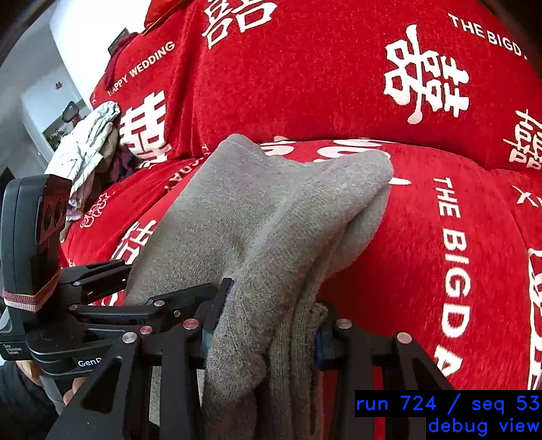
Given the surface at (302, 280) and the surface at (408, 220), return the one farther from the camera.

The surface at (408, 220).

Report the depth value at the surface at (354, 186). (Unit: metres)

0.110 m.

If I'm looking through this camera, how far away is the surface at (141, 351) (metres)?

0.061 m.

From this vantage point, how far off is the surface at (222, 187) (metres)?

0.203 m.

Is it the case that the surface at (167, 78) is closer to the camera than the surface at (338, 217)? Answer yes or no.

No.

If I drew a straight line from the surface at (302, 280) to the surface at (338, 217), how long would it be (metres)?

0.036 m.

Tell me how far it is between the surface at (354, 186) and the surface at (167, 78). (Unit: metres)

0.686 m.

